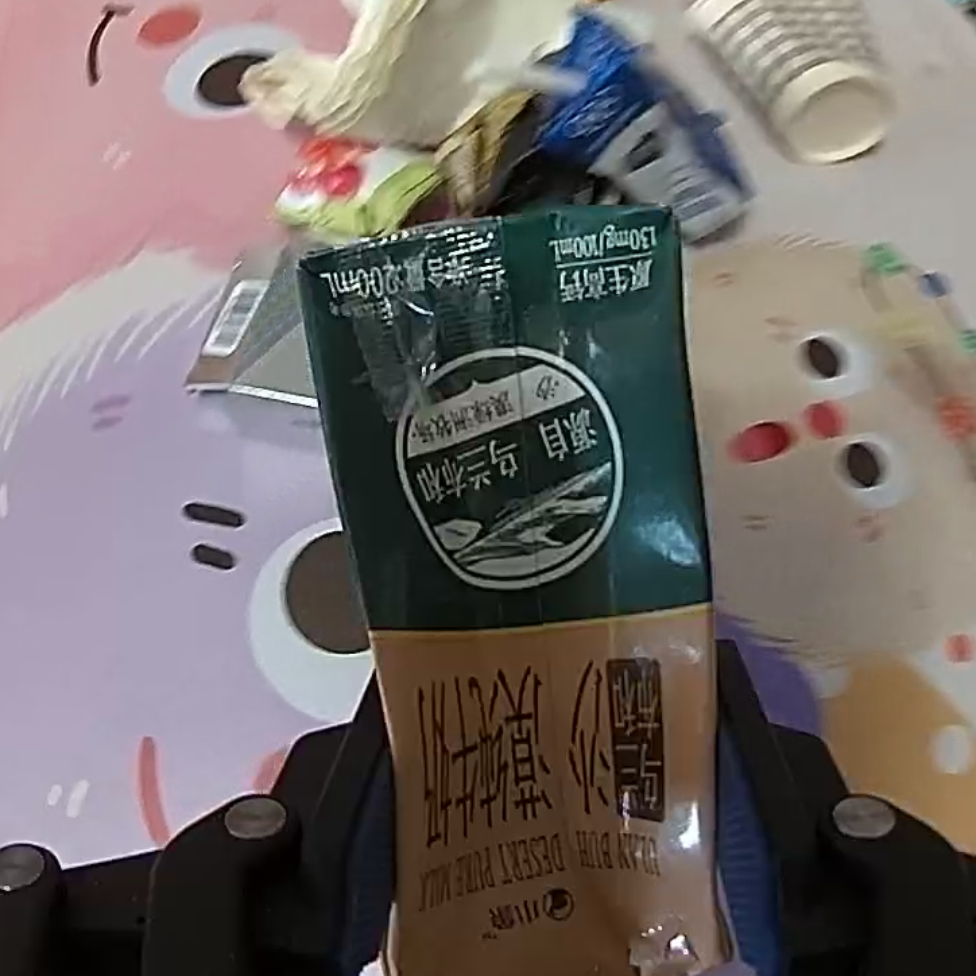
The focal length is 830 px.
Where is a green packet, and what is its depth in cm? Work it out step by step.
Position in the image: (500, 366)
Endpoints: (369, 622), (710, 589)
Size in the image = √((710 - 369)² + (622 - 589)²) = 343 px
True size ≈ 4.1 cm
Distance from the camera = focal length × true size / size in the image = 830 × 4.1 / 343 = 9.9 cm
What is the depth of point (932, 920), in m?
0.06
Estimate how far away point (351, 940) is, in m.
0.07
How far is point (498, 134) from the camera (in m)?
0.26
